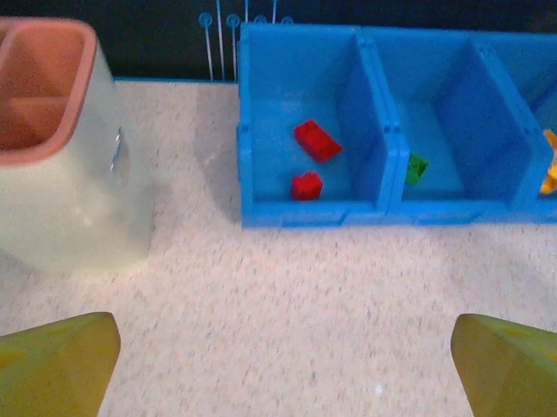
Does the hand have to go higher or lower in its camera image to point at the blue bin at (302, 73)?
[a] down
[b] up
b
How far ahead along the tool axis is the small red lego at (312, 138) from the TCP?
[a] 0.796 m
[b] 0.541 m
[c] 0.368 m
[d] 0.250 m
c
How far is the blue bin at (302, 73) in front of your fingers, counting only the direction they point?
[a] 0.239 m
[b] 0.428 m
b
Is the blue bin at (302, 73) right of the gripper or left of it?
[a] right
[b] left
a
Tell me whether the small red lego at (312, 138) is left or right of the end effector.
[a] right
[b] left
a
